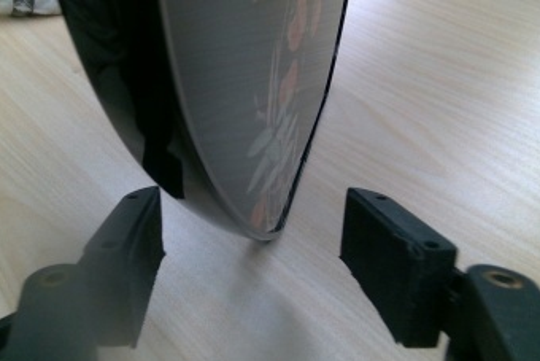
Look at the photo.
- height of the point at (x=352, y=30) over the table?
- It's 0.0 cm up.
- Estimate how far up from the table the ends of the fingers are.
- The tips are 4.2 cm up.
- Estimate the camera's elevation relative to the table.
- The camera is at 13.6 cm.
